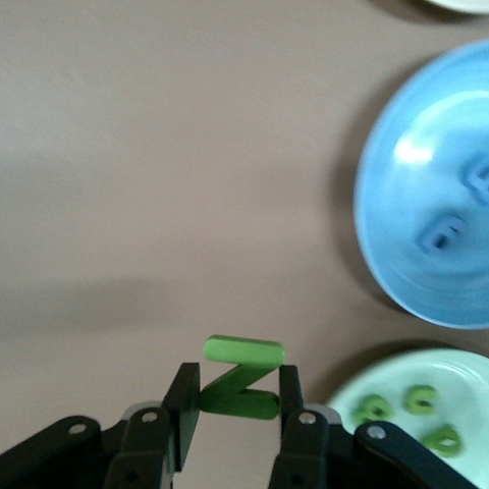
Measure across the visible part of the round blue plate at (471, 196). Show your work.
Physical size ≈ 19.9 cm
Edges: (470, 45), (470, 328)
Size in pixels = 328 − 45 = 283 px
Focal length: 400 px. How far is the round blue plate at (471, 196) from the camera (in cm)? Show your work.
Depth = focal length × physical size / size in pixels = 400 × 19.9 / 283 = 28.1 cm
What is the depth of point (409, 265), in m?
0.292
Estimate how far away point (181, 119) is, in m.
0.257
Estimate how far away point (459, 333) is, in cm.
32.6
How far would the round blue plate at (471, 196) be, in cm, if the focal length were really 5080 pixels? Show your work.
Depth = focal length × physical size / size in pixels = 5080 × 19.9 / 283 = 357.2 cm
